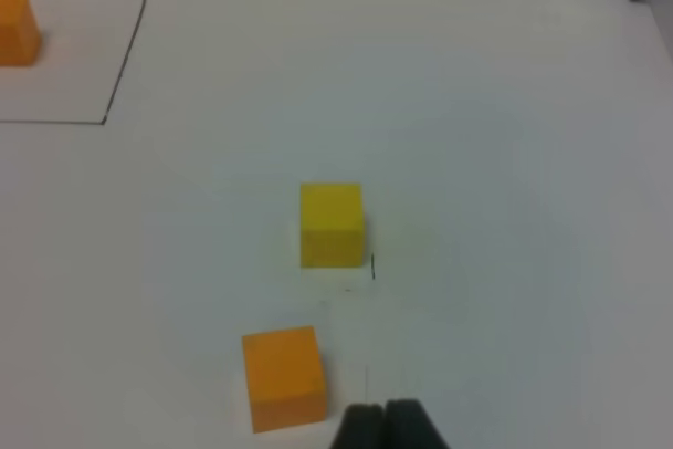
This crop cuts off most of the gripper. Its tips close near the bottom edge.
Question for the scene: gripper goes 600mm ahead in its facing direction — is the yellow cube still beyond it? No.
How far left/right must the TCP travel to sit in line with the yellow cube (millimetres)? Left: 9mm.
